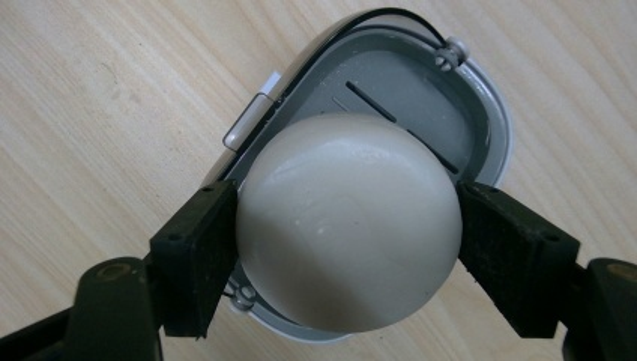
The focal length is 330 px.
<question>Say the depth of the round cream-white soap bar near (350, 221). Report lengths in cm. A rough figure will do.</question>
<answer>Around 7 centimetres.</answer>
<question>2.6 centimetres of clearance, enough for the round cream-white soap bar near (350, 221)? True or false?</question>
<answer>False.</answer>
